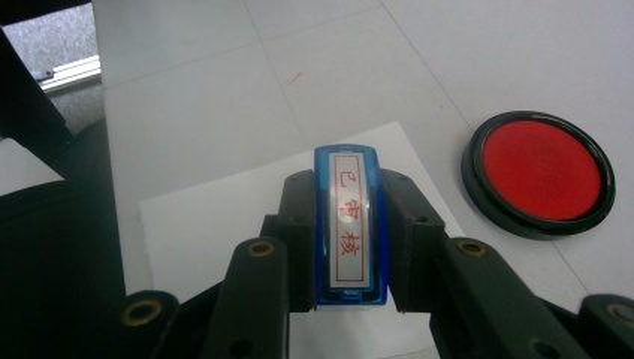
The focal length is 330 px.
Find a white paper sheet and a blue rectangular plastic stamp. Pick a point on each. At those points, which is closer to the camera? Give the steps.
White paper sheet: at (199, 220), depth: about 16.8 cm
Blue rectangular plastic stamp: at (350, 241), depth: about 8.8 cm
Comparison: 8.8 < 16.8
Closer to the camera: blue rectangular plastic stamp
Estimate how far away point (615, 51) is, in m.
0.208
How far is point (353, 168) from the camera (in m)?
0.096
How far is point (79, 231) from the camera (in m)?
0.184
